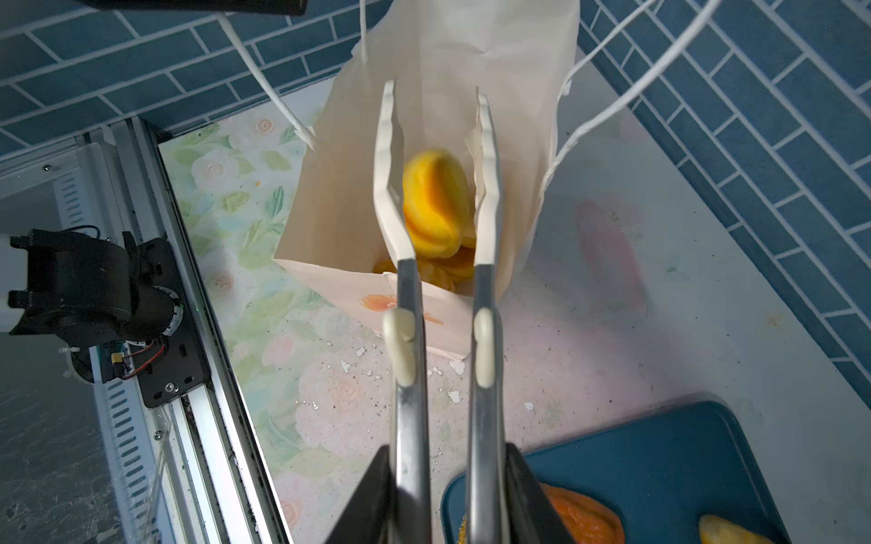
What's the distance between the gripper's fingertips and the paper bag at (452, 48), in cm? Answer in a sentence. The straight-line distance between the gripper tips and the paper bag at (452, 48) is 26.5 centimetres.
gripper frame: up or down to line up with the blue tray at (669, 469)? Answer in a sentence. In the end effector's frame, the vertical direction toward the blue tray at (669, 469) is down.
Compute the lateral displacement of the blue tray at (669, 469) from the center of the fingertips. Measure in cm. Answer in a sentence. Centering the tool tip on the blue tray at (669, 469) calls for a sideways translation of 27.5 centimetres right.
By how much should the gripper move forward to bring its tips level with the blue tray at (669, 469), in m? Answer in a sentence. The fingertips would draw level with the blue tray at (669, 469) after a forward move of 0.171 metres.
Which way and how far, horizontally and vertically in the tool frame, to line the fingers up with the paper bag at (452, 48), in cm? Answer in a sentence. In the gripper's frame, pointing the fingers straight at the paper bag at (452, 48) calls for a shift of 1.0 centimetres right and 13.4 centimetres up.
